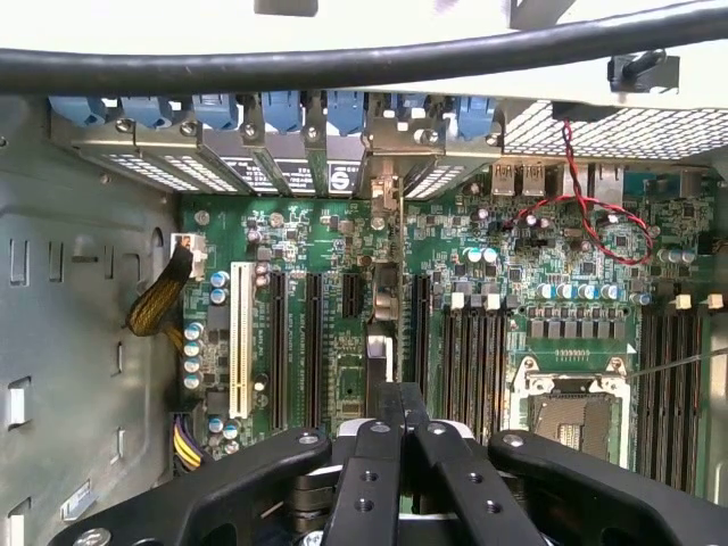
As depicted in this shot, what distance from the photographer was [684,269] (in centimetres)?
27.4

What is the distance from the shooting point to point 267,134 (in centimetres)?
14.8

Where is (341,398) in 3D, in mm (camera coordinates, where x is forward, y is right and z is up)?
(261, -12, -70)

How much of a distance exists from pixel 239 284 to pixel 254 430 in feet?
0.280

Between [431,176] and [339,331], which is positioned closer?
[431,176]

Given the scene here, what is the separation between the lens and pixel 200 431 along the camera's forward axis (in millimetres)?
246

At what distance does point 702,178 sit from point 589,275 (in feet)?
0.300

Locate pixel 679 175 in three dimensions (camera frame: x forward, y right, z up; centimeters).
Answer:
(24.7, 17.7, 5.7)

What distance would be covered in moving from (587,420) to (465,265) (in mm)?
121

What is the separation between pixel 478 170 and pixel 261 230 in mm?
133

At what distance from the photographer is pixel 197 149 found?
14.7cm

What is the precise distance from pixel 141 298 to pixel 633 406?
0.283m

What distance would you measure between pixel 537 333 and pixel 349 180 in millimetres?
145

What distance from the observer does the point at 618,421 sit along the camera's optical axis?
0.273 meters

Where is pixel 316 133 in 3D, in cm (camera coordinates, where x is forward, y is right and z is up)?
(14.7, -1.5, 4.7)

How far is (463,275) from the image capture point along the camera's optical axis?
0.867ft

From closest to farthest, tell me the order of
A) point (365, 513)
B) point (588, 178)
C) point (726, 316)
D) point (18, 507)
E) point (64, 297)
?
point (365, 513)
point (18, 507)
point (64, 297)
point (588, 178)
point (726, 316)

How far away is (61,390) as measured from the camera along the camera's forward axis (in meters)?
0.154

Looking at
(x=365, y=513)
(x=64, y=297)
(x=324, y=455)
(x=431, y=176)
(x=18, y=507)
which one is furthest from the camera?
(x=431, y=176)

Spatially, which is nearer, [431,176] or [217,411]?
[431,176]

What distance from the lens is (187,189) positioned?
9.23 inches

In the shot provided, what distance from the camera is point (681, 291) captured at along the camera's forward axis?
0.271 m
